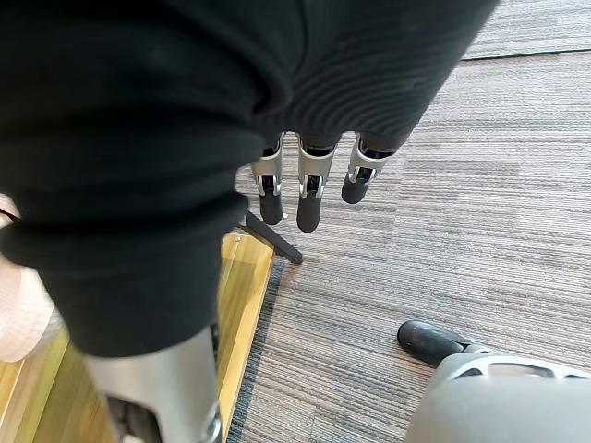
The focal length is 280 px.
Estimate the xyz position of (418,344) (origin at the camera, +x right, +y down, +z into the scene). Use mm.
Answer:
(230, 197, 487)

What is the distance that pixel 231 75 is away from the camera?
4.3 cm

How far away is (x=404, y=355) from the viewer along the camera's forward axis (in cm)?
50.7

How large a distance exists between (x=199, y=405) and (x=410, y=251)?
0.559 m

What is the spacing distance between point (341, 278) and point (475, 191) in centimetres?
31.4

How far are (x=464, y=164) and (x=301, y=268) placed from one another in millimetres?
401

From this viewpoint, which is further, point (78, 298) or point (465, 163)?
point (465, 163)

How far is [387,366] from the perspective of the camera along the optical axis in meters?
0.512

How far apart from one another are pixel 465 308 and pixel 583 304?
16.8cm

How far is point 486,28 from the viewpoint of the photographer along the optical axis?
2.100ft

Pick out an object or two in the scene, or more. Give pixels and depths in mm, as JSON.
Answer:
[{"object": "floor", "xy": [480, 185], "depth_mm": 545}]

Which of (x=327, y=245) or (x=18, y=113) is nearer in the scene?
(x=18, y=113)

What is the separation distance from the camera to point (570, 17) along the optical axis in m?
0.570

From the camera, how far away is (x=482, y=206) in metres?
0.532

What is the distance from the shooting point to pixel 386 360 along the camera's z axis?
0.515 m

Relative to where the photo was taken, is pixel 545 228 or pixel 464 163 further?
pixel 464 163

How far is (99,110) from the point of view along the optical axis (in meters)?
0.037

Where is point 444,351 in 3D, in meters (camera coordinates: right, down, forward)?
(0.263, 0.200, 0.466)
